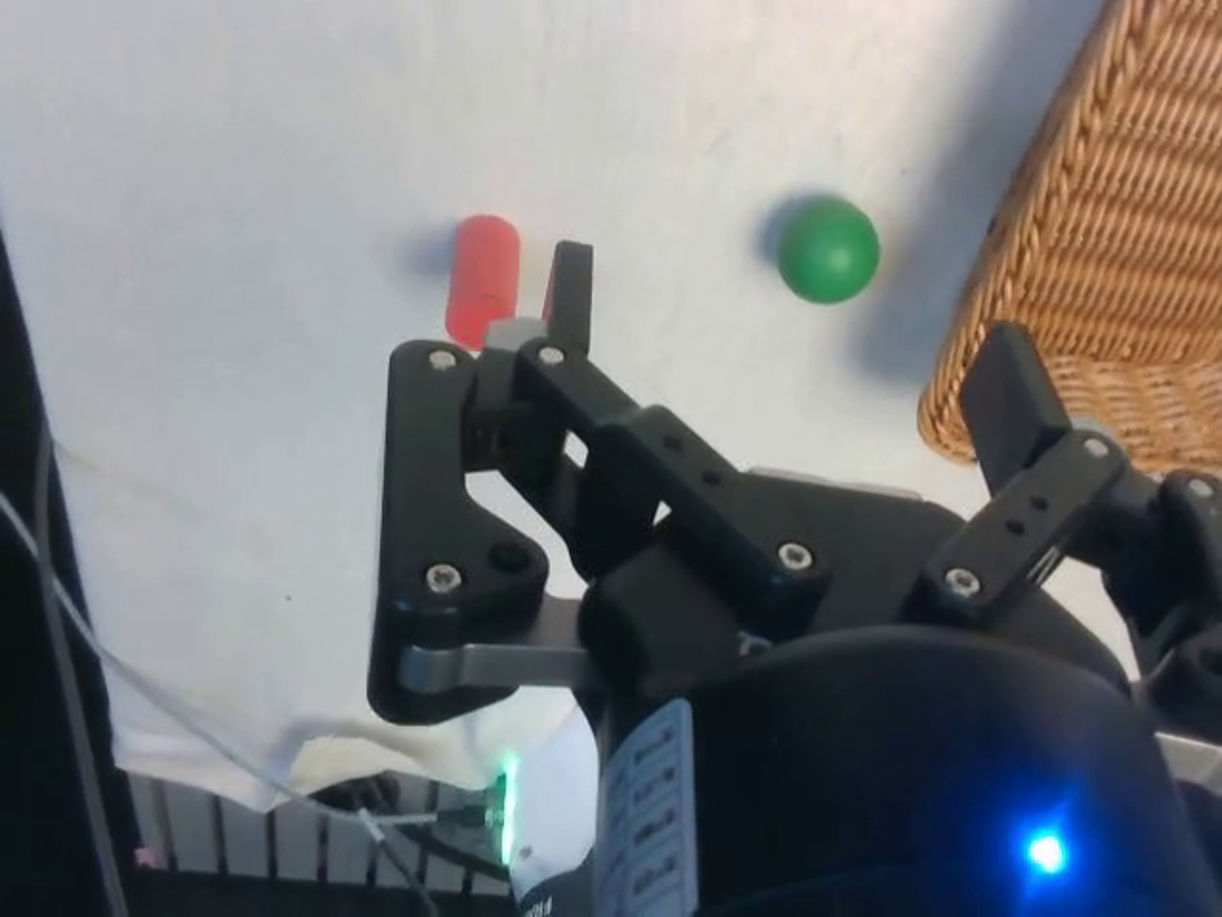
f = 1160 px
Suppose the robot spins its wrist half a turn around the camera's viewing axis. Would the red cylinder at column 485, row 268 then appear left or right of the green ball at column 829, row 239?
right
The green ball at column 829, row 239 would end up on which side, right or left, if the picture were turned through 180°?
left
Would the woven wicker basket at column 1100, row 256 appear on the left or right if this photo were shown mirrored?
left
